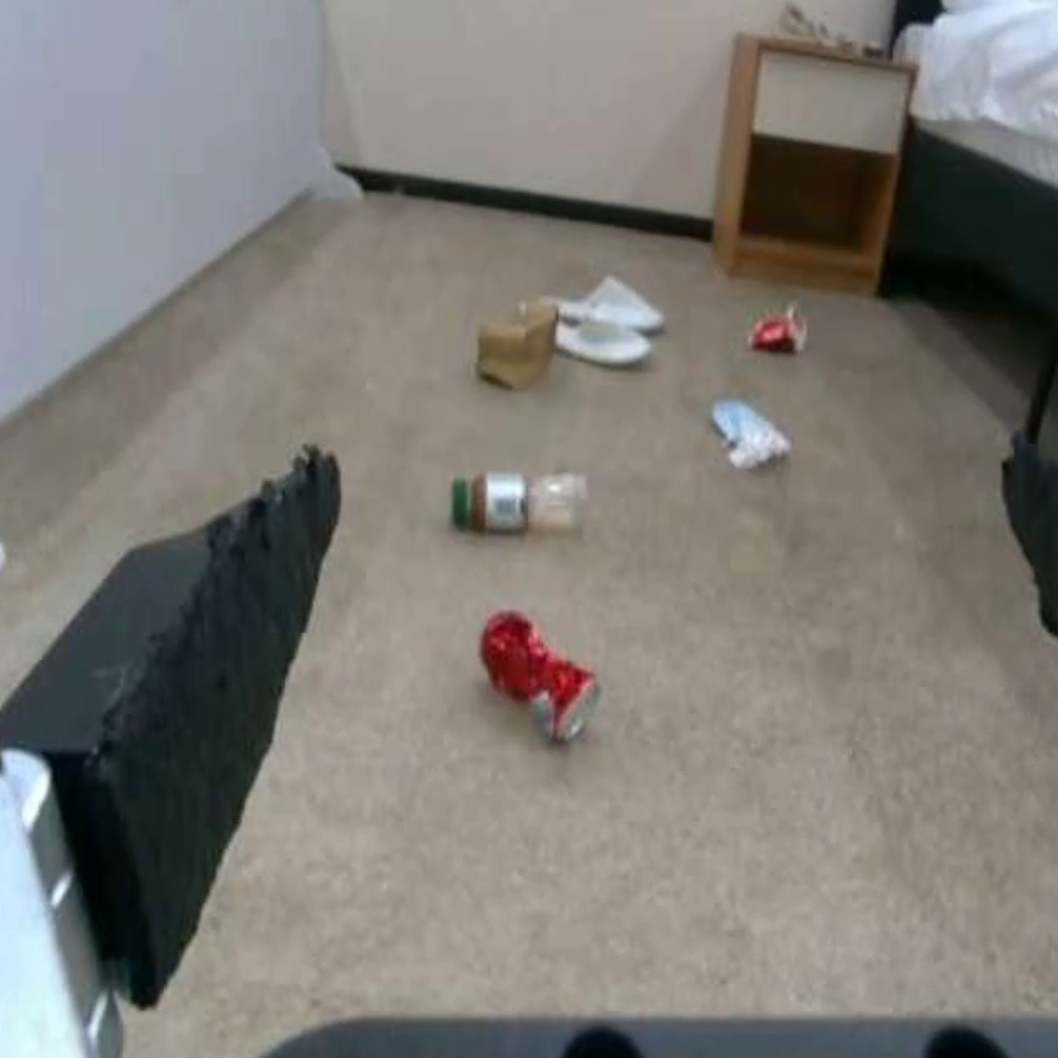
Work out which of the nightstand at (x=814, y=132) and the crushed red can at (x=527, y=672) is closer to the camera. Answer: the crushed red can
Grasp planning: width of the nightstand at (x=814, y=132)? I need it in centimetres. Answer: approximately 44.3 centimetres
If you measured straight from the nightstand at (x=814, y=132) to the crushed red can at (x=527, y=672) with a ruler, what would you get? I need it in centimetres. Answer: approximately 157.7 centimetres
